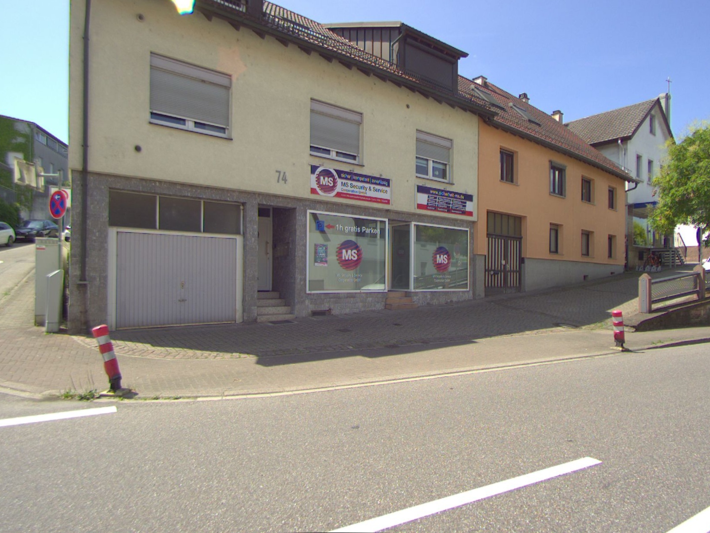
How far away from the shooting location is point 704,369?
7.37m

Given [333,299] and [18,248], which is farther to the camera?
[18,248]

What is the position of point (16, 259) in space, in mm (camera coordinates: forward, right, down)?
(18913, -15058, -307)

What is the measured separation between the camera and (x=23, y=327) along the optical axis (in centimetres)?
851

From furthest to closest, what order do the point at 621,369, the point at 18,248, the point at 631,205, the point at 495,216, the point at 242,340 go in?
the point at 631,205
the point at 18,248
the point at 495,216
the point at 242,340
the point at 621,369

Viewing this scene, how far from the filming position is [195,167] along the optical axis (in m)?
9.88

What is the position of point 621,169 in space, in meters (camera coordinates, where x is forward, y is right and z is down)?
(25.53, 15.15, -5.29)

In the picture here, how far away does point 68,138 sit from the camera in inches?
329

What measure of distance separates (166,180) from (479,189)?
1121 cm

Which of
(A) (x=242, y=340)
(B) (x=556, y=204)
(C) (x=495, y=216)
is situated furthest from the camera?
(B) (x=556, y=204)

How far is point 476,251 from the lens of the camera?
16.5 metres

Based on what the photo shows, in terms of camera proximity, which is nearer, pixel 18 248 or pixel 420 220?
pixel 420 220

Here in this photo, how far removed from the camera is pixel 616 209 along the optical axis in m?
25.8

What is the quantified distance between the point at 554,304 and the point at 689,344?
525 centimetres

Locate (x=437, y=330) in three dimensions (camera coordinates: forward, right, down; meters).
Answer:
(10.65, 1.98, 1.48)

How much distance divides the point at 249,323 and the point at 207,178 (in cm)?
340

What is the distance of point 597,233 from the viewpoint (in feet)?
77.9

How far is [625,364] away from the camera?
25.7ft

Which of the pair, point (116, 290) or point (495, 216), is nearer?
point (116, 290)

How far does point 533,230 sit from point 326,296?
1099cm

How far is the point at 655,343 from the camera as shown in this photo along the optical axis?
10551 millimetres

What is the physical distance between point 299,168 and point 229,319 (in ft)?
13.9

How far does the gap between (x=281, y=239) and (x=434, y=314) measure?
4884 millimetres
